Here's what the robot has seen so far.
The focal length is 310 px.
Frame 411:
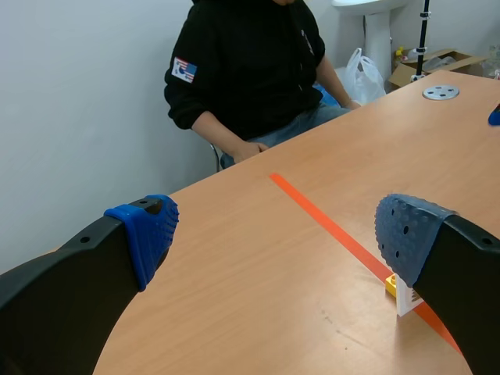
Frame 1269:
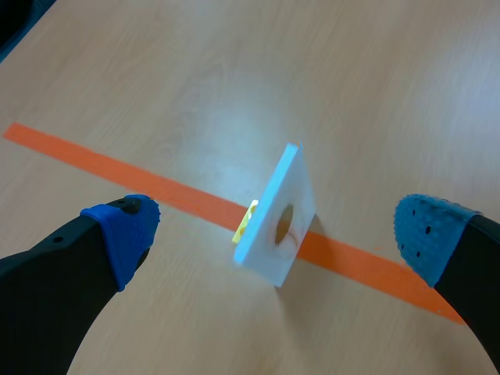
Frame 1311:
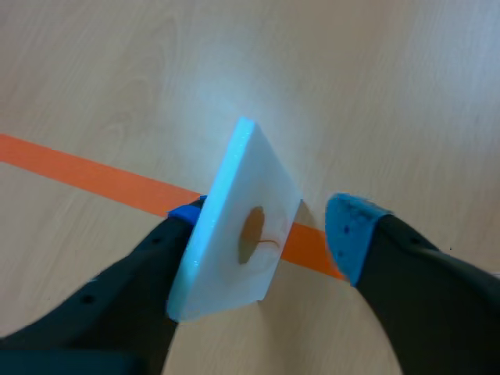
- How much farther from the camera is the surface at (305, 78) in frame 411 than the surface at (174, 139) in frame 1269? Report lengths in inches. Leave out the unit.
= 29.8
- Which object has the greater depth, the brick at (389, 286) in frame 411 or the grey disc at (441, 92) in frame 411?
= grey disc
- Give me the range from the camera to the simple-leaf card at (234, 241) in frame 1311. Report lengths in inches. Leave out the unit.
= 3.9
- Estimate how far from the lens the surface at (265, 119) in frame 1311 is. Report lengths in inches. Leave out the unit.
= 7.0
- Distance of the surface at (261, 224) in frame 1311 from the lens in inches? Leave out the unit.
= 4.6
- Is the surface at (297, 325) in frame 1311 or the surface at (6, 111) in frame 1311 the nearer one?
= surface at (297, 325) in frame 1311
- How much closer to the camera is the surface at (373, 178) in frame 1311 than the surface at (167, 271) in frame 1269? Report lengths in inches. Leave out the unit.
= 2.3
